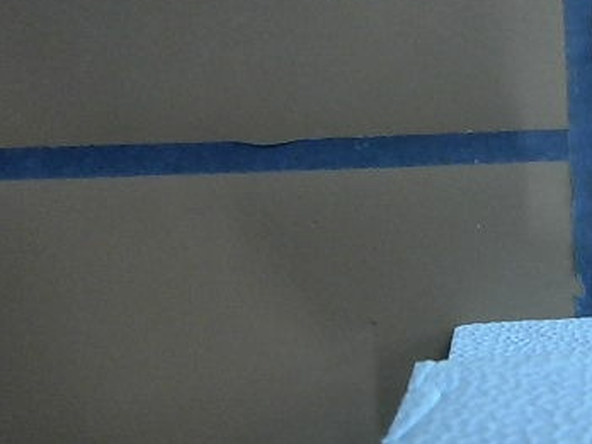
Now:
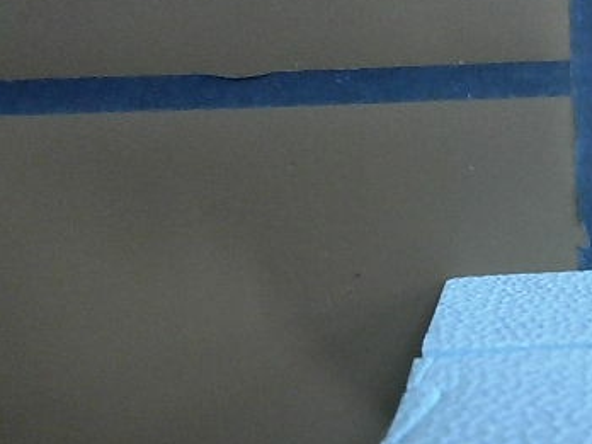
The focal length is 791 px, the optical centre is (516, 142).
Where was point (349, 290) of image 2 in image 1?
[366, 337]
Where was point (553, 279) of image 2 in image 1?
[553, 327]
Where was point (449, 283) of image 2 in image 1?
[458, 330]
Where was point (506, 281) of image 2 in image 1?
[509, 328]
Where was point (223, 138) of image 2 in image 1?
[252, 199]
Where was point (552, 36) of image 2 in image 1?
[551, 107]
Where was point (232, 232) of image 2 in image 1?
[259, 284]
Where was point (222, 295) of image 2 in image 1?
[249, 342]
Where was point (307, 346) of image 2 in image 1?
[327, 388]
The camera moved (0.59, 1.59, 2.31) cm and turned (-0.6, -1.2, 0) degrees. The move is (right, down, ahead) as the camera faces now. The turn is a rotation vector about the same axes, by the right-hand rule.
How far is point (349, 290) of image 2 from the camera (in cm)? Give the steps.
In image 1: (366, 337)
Lens distortion: small
Corrected for the turn = (366, 337) rotated by (0.6, 1.2, 0) degrees = (383, 328)
Shift in y = 328 - 290 = 38 px
Pixels from centre = 328 - 142 = 186 px
Depth = (focal length · move down - pixels from centre · move ahead) / shift = (791 · 1.59 - 186 · 2.31) / 38 = (1257.69 - 429.66) / 38 = 828.03 / 38 = 21.8 cm
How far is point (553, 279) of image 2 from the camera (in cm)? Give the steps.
In image 1: (553, 327)
Lens distortion: small
Corrected for the turn = (553, 327) rotated by (0.6, 1.2, 0) degrees = (570, 319)
Shift in y = 319 - 279 = 40 px
Pixels from centre = 319 - 142 = 177 px
Depth = (focal length · move down - pixels from centre · move ahead) / shift = (791 · 1.59 - 177 · 2.31) / 40 = (1257.69 - 408.87) / 40 = 848.82 / 40 = 21.2 cm
